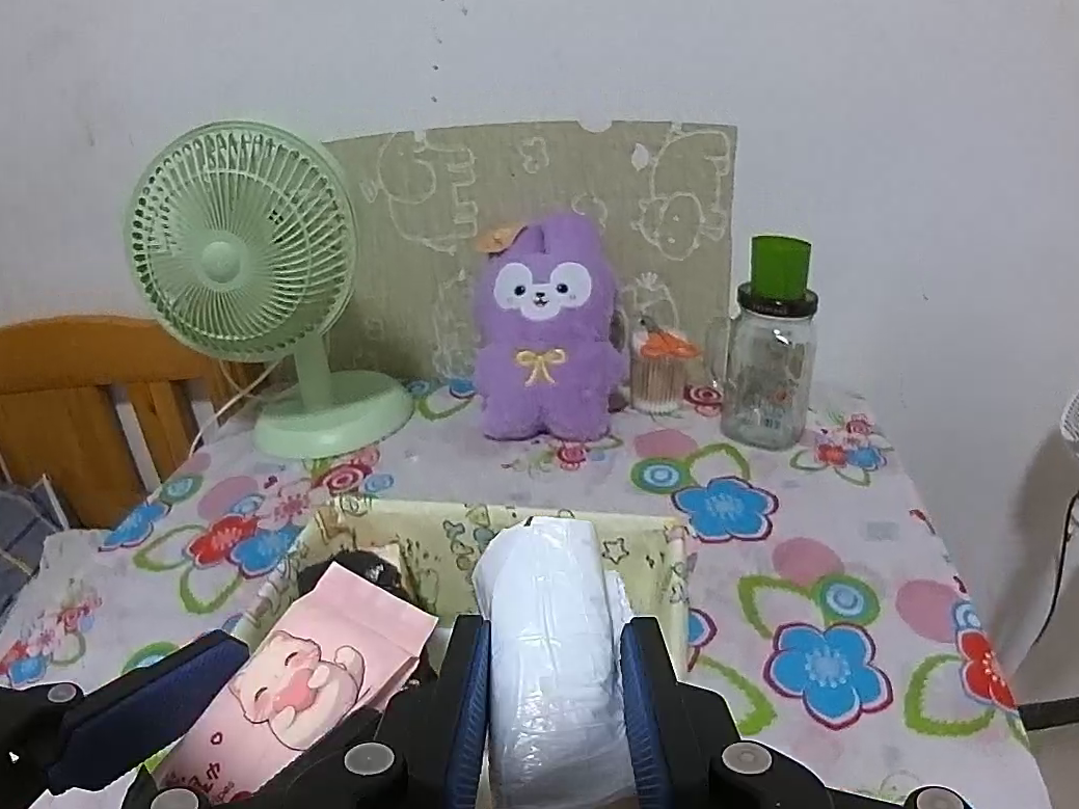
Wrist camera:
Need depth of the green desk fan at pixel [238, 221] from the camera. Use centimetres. 42.5 centimetres
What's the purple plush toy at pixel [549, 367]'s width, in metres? 0.124 metres
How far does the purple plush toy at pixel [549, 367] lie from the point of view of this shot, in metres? 0.564 metres
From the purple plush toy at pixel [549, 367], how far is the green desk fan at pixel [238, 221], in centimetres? 29.5 centimetres
